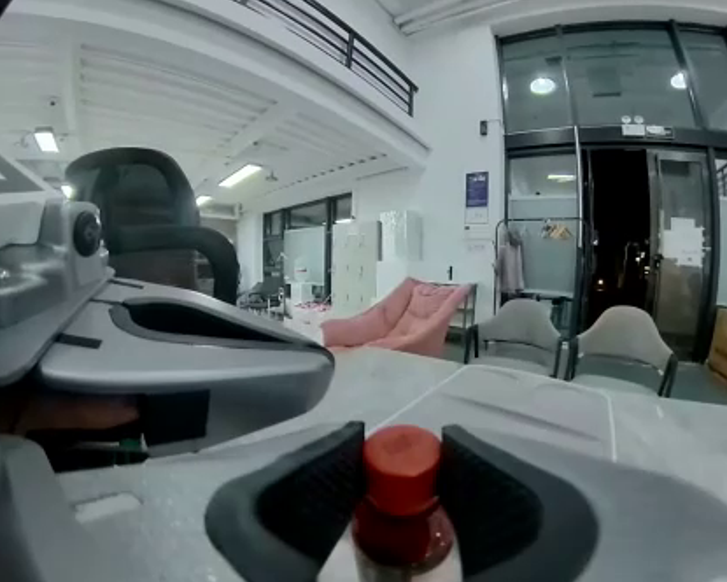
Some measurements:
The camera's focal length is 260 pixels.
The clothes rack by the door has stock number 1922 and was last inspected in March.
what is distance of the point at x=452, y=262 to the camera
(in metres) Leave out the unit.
3.30
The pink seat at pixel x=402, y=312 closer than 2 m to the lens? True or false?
True
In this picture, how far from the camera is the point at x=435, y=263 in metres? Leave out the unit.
3.47
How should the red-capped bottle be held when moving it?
Upright, with a gentle, steady grip.
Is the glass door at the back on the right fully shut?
No, it's open.
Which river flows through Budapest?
The Danube flows through Budapest.
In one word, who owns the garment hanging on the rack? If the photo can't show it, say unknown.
Unknown
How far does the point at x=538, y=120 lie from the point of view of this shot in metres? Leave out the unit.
2.63
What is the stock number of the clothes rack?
It's 1922.
